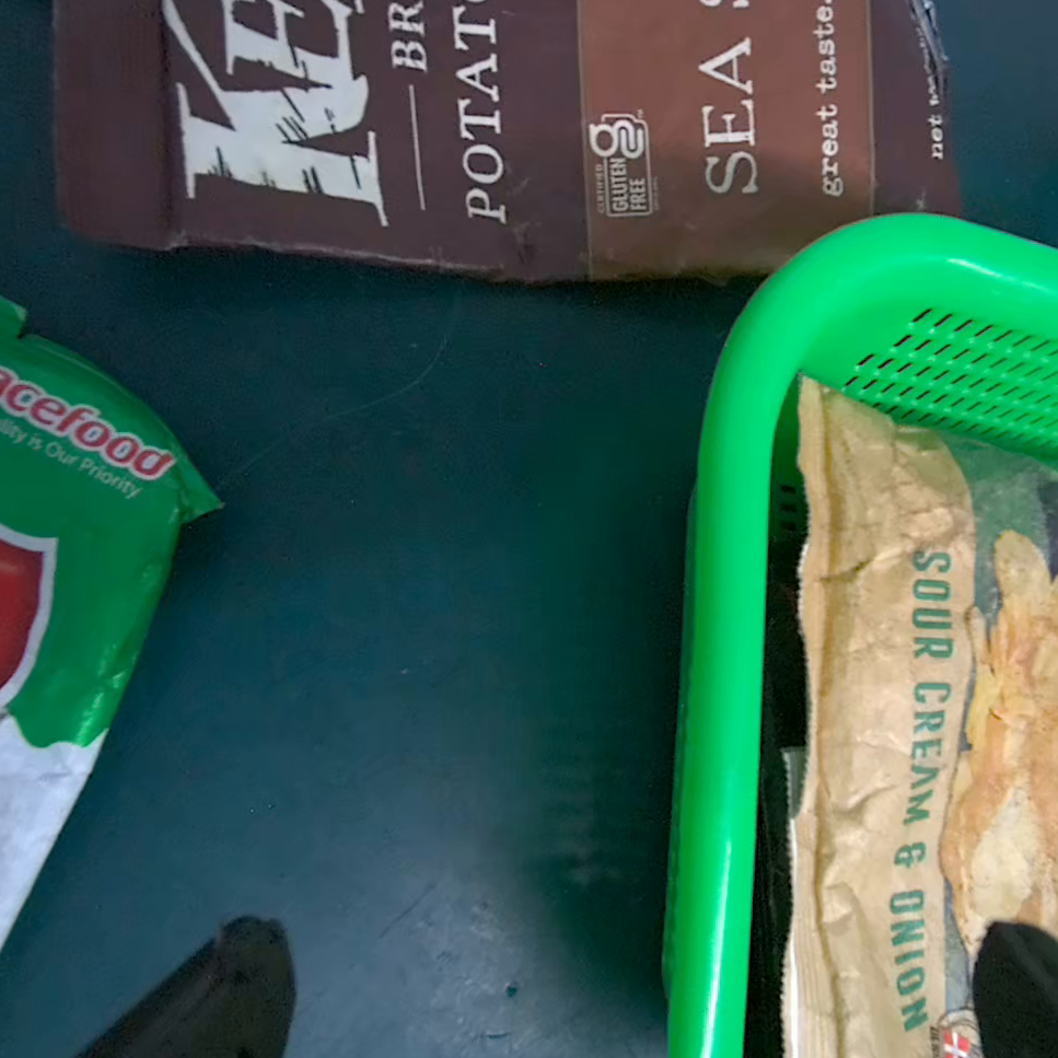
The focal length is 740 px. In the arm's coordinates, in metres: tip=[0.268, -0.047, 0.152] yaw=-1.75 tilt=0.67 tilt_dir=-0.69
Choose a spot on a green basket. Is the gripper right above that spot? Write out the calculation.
Green basket: pixel (985, 335)
Going straight down, the gripper lands at: (467, 775)
Error right in the picture ≈ 0.132 m
Error up in the picture ≈ 0.119 m
Picture right, in the arm's axes = (cos(yaw), sin(yaw)) = (cos(-1.75), sin(-1.75)) = (-0.178, -0.984)
Picture up, in the arm's axes = (-sin(yaw), cos(yaw)) = (0.984, -0.178)
Move = error right · picture right + error up · picture up = 0.132 · (-0.178, -0.984) + 0.119 · (0.984, -0.178) = (0.094, -0.151) m
New position = tip + move = (0.268, -0.047) + (0.094, -0.151) = (0.362, -0.198) m
Distance to move = √(0.094² + (-0.151)²) = 0.178 m
Lined up (within 0.02 m)? 0.178 ≥ 0.02, so no
